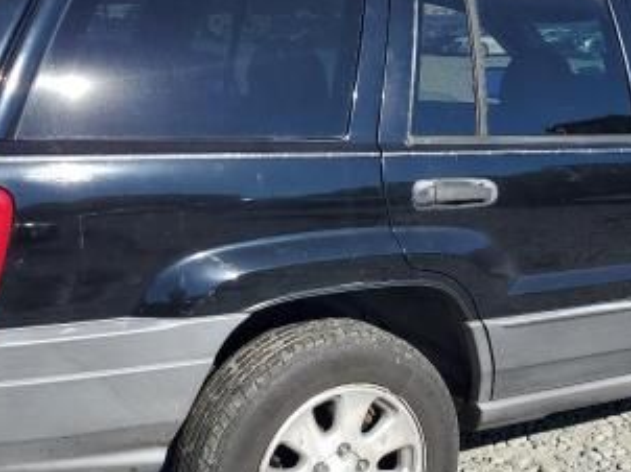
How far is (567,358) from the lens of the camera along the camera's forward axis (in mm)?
3230

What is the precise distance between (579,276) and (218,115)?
1.22 meters

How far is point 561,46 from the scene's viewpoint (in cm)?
327

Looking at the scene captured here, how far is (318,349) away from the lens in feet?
8.93

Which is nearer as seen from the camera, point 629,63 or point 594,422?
point 629,63

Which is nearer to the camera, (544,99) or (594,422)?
(544,99)

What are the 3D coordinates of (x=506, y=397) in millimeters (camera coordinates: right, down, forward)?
(589, 499, 3193)

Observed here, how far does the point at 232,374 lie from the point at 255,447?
19cm

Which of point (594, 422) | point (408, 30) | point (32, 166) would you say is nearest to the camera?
point (32, 166)

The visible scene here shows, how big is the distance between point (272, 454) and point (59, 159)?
0.94 metres

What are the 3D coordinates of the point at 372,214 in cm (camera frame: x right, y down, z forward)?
(15, -6, 279)

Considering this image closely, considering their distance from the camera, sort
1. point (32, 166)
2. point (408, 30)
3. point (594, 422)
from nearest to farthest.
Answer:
point (32, 166), point (408, 30), point (594, 422)

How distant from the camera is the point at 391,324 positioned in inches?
122

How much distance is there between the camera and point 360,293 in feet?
9.57

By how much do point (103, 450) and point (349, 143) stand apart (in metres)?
1.00

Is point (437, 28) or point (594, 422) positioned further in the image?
point (594, 422)

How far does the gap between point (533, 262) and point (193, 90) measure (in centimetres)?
111

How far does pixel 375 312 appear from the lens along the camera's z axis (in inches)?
120

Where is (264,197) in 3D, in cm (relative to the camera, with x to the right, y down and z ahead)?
(-13, -10, 266)

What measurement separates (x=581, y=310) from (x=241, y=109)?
1231 mm

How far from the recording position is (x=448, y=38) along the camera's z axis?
302cm

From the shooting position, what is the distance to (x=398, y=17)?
2.93 metres

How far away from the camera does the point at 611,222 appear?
3.19 m
